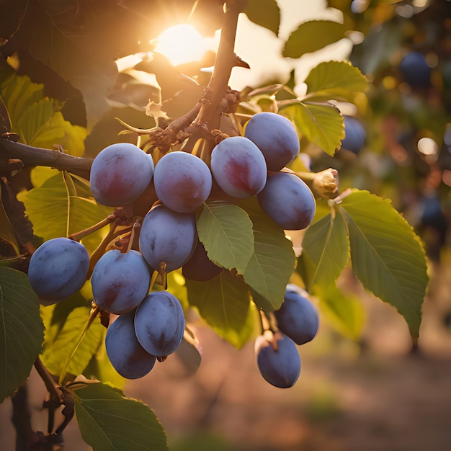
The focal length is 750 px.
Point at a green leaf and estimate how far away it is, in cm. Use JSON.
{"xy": [386, 254], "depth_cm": 49.4}
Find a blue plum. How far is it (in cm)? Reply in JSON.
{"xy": [127, 349], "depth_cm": 43.5}
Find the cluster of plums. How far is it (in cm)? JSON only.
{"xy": [173, 233], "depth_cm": 40.5}
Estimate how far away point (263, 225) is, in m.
0.441
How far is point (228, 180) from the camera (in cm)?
41.3
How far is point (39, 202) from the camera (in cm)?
47.8
